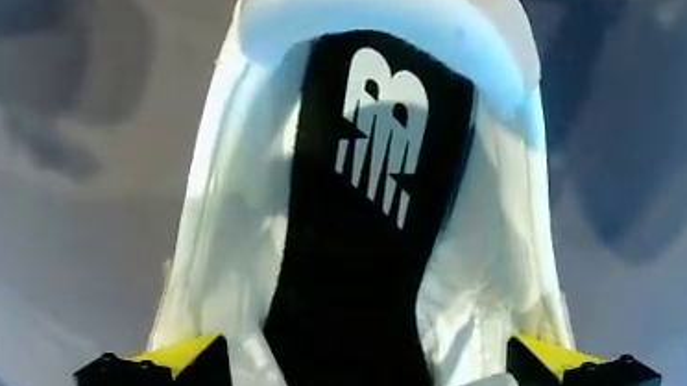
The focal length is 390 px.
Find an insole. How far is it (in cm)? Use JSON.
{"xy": [383, 141], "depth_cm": 12.9}
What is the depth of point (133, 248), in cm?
19.7
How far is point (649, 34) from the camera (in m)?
0.144
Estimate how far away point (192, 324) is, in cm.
10.2
